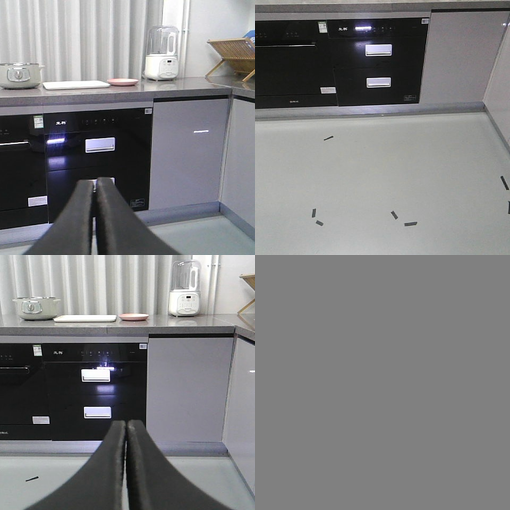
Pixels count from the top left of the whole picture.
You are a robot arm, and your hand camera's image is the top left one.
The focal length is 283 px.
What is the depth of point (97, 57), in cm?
203.4
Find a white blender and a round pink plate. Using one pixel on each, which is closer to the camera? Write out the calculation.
White blender: at (162, 53), depth ≈ 199.4 cm
Round pink plate: at (122, 81), depth ≈ 180.6 cm
Comparison: 180.6 < 199.4
Closer: round pink plate
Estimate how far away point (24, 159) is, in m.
1.447
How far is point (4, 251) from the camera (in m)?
1.526
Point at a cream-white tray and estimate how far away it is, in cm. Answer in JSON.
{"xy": [76, 85], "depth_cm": 172.5}
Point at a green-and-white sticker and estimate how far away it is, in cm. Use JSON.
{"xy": [38, 122], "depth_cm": 141.3}
